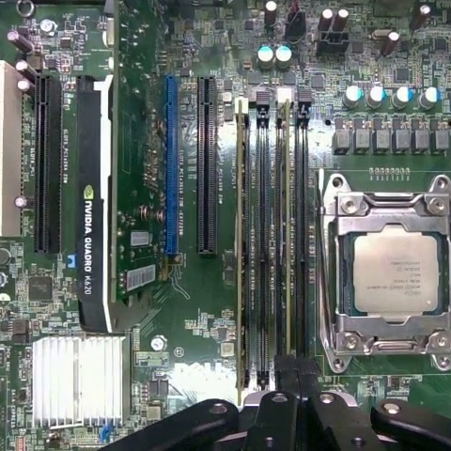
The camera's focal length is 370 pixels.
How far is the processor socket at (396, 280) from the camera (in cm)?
18.5
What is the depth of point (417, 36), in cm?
19.9
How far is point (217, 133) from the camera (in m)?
0.20
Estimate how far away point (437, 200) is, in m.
0.19
